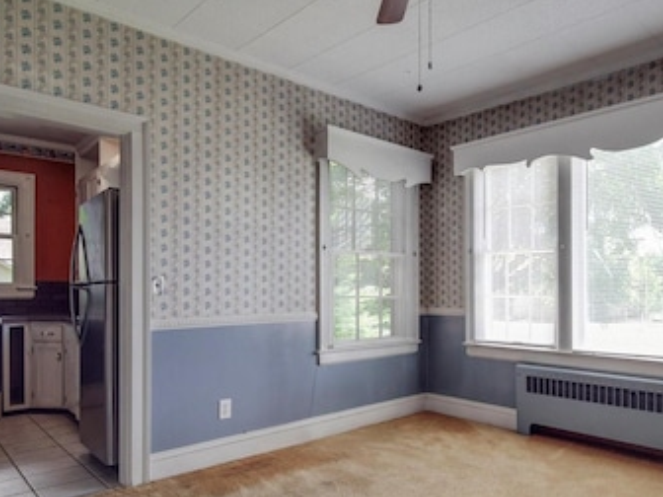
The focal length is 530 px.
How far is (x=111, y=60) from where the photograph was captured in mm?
3056

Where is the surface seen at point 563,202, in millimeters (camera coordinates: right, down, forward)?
(1649, -315, 3598)

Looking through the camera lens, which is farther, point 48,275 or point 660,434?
point 48,275

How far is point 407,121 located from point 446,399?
7.87 feet

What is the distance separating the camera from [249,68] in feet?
11.7

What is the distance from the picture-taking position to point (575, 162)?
3.58 metres

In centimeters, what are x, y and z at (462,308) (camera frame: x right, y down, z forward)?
(109, 51, 419)

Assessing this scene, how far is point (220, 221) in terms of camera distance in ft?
11.0

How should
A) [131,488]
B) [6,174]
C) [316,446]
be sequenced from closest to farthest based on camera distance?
[131,488] < [316,446] < [6,174]

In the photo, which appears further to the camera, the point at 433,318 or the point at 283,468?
the point at 433,318

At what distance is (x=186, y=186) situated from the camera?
324cm

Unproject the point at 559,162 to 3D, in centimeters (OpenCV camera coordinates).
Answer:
(163, -59, 364)

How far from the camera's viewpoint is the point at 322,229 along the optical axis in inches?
151

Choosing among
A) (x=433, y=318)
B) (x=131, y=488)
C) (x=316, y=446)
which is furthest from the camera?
(x=433, y=318)

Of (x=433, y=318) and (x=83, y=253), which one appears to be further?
(x=433, y=318)

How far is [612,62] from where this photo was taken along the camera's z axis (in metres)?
3.31

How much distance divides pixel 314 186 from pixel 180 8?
1375mm

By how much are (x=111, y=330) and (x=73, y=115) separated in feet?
3.88

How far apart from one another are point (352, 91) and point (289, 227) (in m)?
1.17

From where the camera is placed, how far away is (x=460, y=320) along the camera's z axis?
166 inches

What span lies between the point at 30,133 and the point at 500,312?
4507 mm

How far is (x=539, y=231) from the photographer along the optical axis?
3758 millimetres

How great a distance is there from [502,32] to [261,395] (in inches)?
105
